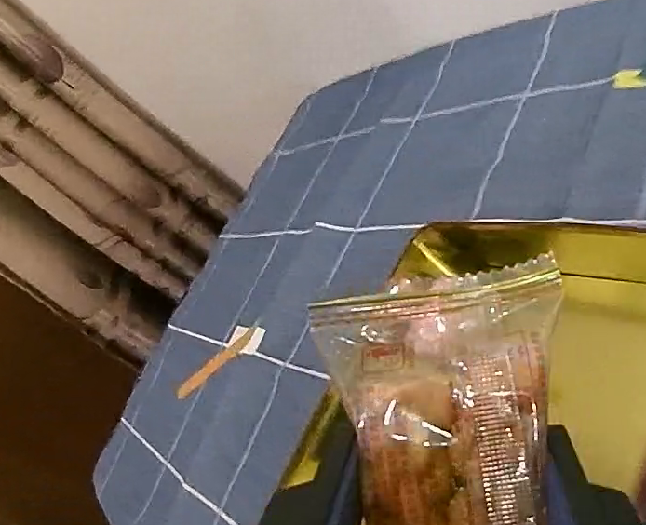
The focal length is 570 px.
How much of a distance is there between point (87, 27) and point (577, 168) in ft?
3.05

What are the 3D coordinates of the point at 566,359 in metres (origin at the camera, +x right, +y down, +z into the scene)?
(0.117, 0.048, 0.257)

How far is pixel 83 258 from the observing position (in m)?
1.10

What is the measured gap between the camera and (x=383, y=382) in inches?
4.37

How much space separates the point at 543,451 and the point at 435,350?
29 mm

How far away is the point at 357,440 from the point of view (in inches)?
4.19

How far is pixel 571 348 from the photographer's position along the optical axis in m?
0.26

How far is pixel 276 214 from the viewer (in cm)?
61.1

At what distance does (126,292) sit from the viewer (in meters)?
1.15

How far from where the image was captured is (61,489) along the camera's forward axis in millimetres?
1160

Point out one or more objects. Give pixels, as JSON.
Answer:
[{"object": "clear cracker packet", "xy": [460, 483]}]

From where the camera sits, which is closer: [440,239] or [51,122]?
[440,239]

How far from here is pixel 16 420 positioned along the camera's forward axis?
108.9cm

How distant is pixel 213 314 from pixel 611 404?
0.43 meters

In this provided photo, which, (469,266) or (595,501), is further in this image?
(469,266)

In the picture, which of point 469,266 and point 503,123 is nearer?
point 469,266

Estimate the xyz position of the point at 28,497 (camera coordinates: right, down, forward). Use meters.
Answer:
(-0.716, 0.519, 1.130)

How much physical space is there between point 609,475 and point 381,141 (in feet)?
1.28
